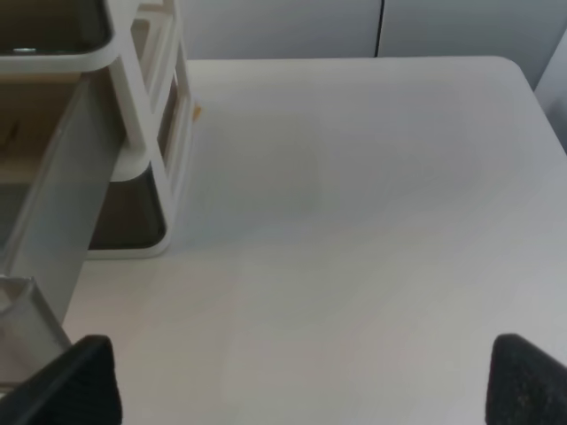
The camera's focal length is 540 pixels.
### What's the distance to the spot at pixel (x=136, y=369) from the camera position?
a: 783 millimeters
b: 392 millimeters
b

### Could you check which is nearer to the camera, the spot at pixel (x=380, y=164) or the spot at pixel (x=189, y=405)?
a: the spot at pixel (x=380, y=164)
b: the spot at pixel (x=189, y=405)
b

### How far is the spot at pixel (x=380, y=164) away from the spot at pixel (x=377, y=381)?
a: 226 millimeters
b: 363 millimeters
a

### camera to the spot at pixel (x=377, y=381) distance pls
a: 203 millimeters
b: 105 millimeters
c: 758 millimeters
d: 392 millimeters
d

### Which is closer: the spot at pixel (x=533, y=156), the spot at pixel (x=233, y=32)?
a: the spot at pixel (x=233, y=32)
b: the spot at pixel (x=533, y=156)
b

### What distance separates the spot at pixel (x=281, y=372) from the camera?
a: 278 millimeters
b: 394 millimeters
b

